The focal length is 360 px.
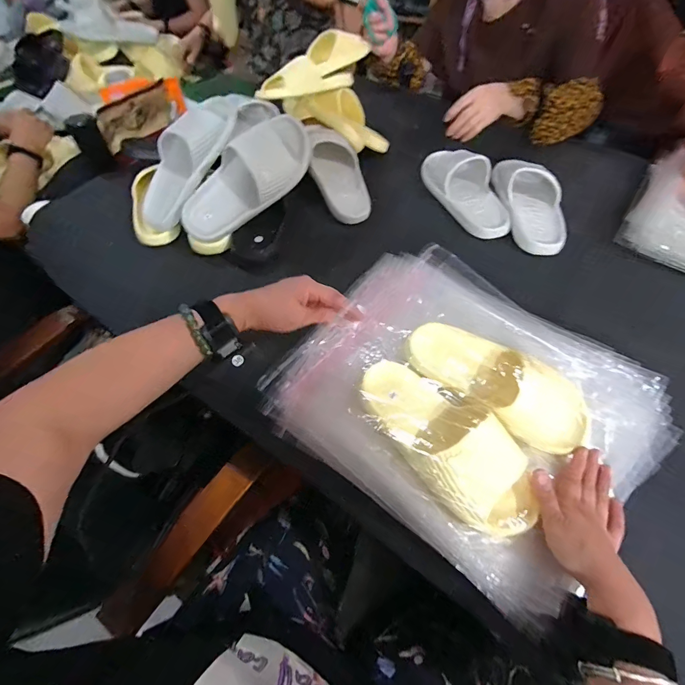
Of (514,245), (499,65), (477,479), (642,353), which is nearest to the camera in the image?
(477,479)

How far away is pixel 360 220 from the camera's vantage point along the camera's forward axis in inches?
27.78

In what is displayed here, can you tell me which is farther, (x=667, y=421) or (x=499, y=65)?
(x=499, y=65)

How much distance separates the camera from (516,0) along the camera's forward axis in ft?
2.783

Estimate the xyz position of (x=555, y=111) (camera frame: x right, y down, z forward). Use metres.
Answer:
(0.464, -0.505, 0.783)

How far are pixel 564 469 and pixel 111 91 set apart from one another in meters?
1.088

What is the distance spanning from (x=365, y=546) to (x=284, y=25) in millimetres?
1583

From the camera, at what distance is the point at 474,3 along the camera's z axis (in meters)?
0.903

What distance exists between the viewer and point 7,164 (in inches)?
35.44

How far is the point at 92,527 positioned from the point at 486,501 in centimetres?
66.4

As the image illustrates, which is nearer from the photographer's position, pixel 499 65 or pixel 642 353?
pixel 642 353

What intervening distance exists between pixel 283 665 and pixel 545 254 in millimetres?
706

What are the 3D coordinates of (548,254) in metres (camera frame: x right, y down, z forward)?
(0.376, -0.160, 0.655)

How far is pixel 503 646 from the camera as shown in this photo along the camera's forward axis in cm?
52.6

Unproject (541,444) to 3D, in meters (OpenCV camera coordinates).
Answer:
(0.253, 0.130, 0.456)

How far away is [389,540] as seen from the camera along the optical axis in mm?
642

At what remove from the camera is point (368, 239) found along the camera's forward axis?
692 millimetres

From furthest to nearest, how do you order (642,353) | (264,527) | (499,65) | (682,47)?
(682,47) → (499,65) → (642,353) → (264,527)

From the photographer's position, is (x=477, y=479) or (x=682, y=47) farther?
(x=682, y=47)

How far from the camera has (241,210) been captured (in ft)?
2.126

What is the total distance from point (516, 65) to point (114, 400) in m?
1.187

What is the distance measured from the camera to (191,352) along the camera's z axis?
38.3cm

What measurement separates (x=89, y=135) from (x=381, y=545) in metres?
1.057
